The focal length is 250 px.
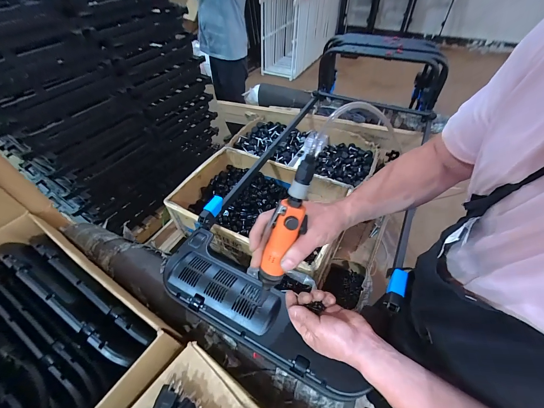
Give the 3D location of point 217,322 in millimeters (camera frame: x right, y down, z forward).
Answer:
(-110, 238, 495)

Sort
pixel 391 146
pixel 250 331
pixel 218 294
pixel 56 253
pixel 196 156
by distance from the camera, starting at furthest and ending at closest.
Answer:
pixel 196 156
pixel 391 146
pixel 56 253
pixel 218 294
pixel 250 331

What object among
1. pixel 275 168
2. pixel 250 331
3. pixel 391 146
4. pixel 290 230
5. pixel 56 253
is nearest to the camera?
pixel 290 230

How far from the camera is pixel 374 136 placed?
3.513 ft

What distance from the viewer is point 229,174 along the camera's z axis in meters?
1.028

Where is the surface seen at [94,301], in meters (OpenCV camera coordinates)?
(-0.370, 0.202, 0.512)

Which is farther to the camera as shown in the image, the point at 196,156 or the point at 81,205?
the point at 196,156

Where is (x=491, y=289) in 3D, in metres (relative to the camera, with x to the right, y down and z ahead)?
(0.248, 0.096, 0.279)

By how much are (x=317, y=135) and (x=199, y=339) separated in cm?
92.1

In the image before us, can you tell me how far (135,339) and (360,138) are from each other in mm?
1027

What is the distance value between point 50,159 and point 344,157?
1302mm

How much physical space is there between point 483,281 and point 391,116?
92.8cm

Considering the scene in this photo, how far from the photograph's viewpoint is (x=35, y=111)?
107.4cm

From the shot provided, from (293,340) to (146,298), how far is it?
0.372 m

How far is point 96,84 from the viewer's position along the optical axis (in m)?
1.168

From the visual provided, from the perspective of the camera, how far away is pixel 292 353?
17.62 inches

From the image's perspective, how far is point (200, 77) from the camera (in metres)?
1.786

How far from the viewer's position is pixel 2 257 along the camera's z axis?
541 millimetres

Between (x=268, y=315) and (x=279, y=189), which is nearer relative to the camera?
(x=268, y=315)

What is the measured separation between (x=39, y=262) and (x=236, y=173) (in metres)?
0.660

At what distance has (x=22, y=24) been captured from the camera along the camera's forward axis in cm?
105.9

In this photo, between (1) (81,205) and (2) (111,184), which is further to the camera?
(2) (111,184)

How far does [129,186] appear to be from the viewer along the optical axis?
1.755 m
